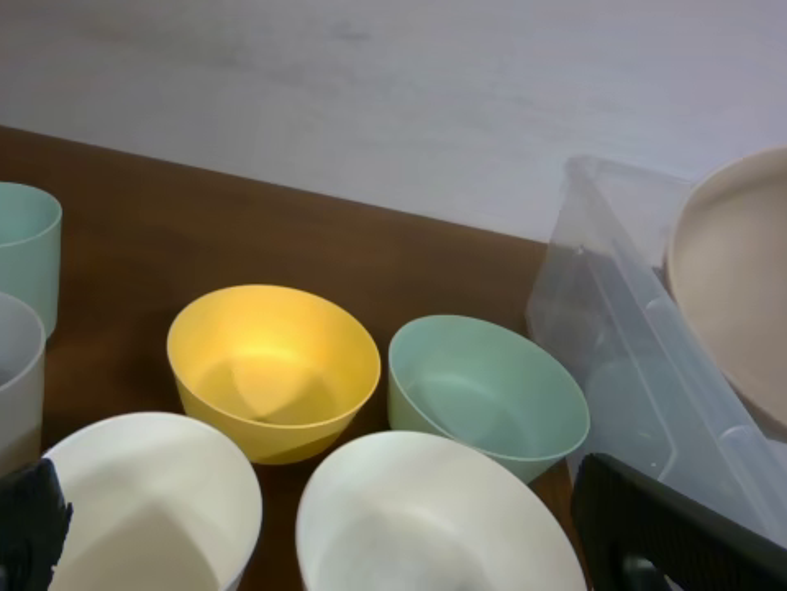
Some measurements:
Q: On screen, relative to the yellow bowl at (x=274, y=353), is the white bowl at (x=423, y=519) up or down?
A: Down.
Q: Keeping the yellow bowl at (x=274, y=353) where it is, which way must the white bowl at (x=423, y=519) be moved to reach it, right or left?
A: Left.
